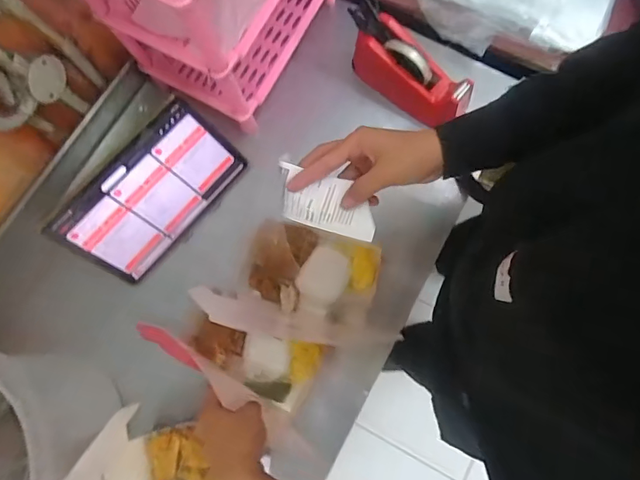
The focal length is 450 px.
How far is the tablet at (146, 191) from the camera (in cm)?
64.8
